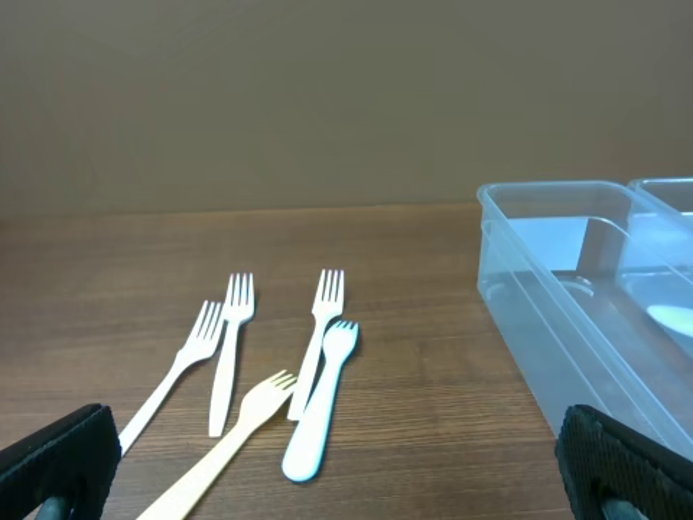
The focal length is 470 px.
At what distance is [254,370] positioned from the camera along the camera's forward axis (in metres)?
0.357

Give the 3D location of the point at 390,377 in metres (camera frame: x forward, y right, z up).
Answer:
(0.348, 0.032, -0.087)

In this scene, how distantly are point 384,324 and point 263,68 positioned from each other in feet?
1.077

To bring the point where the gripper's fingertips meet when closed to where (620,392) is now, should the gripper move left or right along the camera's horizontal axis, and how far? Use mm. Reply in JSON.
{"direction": "right", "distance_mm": 127}

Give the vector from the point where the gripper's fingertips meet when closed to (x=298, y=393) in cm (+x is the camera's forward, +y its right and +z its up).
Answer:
(23.8, -3.3, -6.1)

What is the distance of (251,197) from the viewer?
24.09 inches

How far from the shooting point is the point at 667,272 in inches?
14.76

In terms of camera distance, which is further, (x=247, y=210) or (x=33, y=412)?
(x=247, y=210)

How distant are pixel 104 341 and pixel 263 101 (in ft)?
1.050

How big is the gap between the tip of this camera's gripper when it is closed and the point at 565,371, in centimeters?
23.0

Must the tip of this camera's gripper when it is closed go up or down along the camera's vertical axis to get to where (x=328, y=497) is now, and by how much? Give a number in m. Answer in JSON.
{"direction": "down", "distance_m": 0.102}

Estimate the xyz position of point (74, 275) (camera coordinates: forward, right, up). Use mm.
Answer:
(483, -284, -16)

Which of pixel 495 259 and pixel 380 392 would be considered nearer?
pixel 380 392

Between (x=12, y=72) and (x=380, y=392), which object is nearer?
(x=380, y=392)

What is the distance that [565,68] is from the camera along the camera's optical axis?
550 mm

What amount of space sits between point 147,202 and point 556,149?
532 mm

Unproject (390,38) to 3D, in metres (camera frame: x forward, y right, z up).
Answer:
(0.524, 0.049, 0.248)

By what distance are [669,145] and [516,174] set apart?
19.9 cm

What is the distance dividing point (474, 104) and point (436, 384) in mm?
368

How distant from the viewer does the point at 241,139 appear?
573mm

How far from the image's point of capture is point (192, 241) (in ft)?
1.778

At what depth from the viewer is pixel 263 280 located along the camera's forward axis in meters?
0.468

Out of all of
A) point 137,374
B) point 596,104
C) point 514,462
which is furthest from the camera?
point 596,104

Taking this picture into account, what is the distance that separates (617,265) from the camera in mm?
431

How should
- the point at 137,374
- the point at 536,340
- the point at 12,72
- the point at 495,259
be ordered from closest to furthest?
the point at 536,340 → the point at 137,374 → the point at 495,259 → the point at 12,72

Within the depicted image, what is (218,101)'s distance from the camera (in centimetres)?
54.9

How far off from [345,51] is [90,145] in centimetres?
32.8
